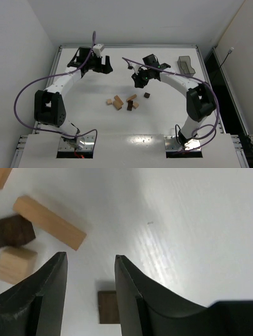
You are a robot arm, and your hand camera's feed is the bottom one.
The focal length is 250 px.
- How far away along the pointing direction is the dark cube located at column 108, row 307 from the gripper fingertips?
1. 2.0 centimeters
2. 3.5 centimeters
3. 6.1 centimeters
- 1.
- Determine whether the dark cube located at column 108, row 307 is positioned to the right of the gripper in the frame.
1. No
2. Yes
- 2.
